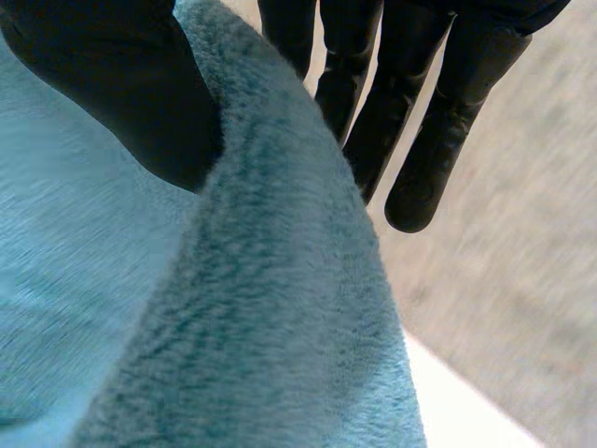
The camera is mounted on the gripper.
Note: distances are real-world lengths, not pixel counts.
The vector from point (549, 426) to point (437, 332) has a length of 193 millimeters.
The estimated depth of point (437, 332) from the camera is 600 millimeters.
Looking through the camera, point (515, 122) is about 520 millimeters away.
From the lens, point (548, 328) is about 523 millimeters away.
